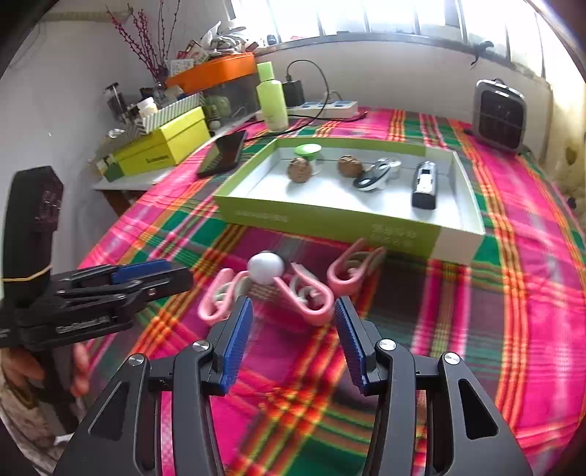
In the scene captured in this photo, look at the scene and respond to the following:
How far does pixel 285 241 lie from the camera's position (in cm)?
20.0

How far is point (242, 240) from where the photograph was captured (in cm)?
21.3

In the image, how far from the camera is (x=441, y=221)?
0.176 m

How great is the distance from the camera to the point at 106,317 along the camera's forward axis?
0.084 metres

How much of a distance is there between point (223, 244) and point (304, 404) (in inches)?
6.34

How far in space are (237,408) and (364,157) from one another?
287 millimetres

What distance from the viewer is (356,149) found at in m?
0.255

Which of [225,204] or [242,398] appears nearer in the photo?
[242,398]

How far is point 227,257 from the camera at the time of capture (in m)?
0.201

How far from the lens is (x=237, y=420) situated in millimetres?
104

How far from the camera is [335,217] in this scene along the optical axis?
166mm

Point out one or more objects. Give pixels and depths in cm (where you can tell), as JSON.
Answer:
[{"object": "table", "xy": [494, 311]}, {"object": "green cap", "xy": [308, 149], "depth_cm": 25.3}, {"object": "white ball", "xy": [266, 272], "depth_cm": 15.8}, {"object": "tray", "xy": [330, 220], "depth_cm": 17.0}]

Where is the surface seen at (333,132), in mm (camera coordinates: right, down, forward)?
(74, -199, 358)

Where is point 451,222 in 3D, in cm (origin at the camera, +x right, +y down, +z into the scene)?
(15.1, -2.2, 17.2)

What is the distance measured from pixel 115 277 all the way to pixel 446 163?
0.367 m

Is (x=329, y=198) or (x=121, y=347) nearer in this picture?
(x=121, y=347)

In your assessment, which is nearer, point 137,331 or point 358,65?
point 137,331

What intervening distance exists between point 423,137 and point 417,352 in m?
0.358
